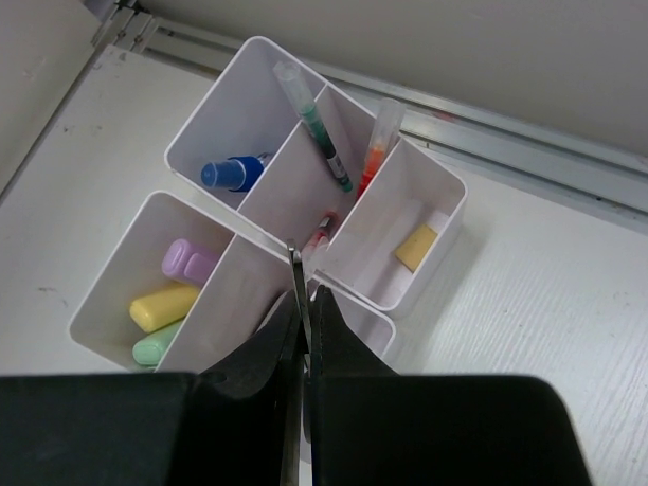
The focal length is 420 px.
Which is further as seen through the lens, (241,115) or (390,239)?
(390,239)

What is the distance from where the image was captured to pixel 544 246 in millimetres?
298

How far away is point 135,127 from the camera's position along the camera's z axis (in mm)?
432

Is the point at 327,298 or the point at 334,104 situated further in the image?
the point at 334,104

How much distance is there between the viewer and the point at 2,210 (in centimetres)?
44.8

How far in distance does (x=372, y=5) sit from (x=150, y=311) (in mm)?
291

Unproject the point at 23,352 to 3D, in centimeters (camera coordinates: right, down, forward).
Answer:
(-28.2, 10.2, 39.0)

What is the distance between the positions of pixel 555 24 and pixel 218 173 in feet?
0.793

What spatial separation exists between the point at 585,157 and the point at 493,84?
0.092 meters

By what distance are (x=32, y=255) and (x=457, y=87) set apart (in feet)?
1.451

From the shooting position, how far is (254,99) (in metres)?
0.265

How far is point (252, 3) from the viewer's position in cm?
41.8

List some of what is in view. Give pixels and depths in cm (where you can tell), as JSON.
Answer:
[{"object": "green core", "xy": [315, 124], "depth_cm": 24.2}, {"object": "small yellow eraser", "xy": [416, 246], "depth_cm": 30.5}, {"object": "blue-capped bottle", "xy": [232, 174], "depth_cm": 24.5}, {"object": "scissors", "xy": [298, 271]}, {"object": "orange-red pen", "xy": [375, 148], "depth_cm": 25.0}]

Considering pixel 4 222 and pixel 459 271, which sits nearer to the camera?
pixel 459 271

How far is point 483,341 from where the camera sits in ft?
0.954

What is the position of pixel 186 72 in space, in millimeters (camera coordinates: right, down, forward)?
(-142, -177, 433)

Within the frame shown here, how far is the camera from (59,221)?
1.388 ft

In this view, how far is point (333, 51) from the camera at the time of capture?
415mm
